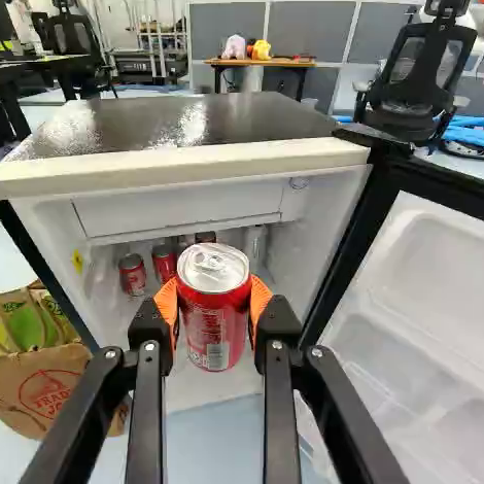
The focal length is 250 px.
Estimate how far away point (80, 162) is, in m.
0.267
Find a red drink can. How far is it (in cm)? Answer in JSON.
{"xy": [164, 256], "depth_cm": 59.0}
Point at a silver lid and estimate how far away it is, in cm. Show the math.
Location: (212, 268)
Edge pixels: (177, 268), (248, 268)
Size in pixels = 248 - 177 = 71 px
Actual size ~ 5.1 cm
Distance = focal length * actual size / size in pixels = 250 * 5.1 / 71 = 18.0 cm
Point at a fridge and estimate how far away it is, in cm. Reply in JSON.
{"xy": [400, 254], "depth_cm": 28.0}
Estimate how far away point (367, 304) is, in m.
0.323
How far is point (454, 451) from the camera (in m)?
0.302
